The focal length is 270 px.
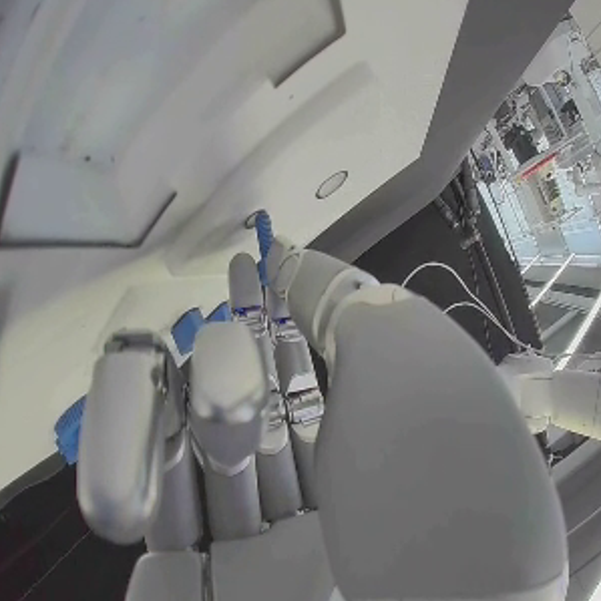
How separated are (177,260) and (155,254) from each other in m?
0.015

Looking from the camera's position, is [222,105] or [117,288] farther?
[117,288]

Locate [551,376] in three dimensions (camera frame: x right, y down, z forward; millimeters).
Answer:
(434, 95, 330)

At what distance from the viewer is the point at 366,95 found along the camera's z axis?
0.348 ft

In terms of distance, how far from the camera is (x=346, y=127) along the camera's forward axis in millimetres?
120

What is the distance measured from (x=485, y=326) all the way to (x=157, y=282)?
690 millimetres

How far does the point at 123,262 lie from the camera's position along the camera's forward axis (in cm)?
9.6

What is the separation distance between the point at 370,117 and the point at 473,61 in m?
0.076

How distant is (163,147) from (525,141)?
3443 mm

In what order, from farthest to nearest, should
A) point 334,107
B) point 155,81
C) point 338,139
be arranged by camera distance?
point 338,139 > point 334,107 > point 155,81

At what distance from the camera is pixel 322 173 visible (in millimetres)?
145

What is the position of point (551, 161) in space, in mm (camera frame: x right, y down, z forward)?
(2506, -1289, 1919)

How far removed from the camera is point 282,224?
168 millimetres

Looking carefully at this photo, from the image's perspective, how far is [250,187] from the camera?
113 millimetres

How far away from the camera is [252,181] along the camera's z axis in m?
0.110

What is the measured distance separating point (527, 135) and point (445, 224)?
2822 mm

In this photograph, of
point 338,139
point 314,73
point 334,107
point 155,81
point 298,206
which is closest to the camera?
point 155,81

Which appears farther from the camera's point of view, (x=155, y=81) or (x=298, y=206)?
(x=298, y=206)

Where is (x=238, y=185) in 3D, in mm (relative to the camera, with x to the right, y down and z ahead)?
(-25, -37, 106)

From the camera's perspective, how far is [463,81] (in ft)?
0.448

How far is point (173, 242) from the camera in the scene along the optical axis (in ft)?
0.361

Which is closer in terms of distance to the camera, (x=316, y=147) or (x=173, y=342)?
(x=316, y=147)

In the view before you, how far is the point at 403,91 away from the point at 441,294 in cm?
58.2
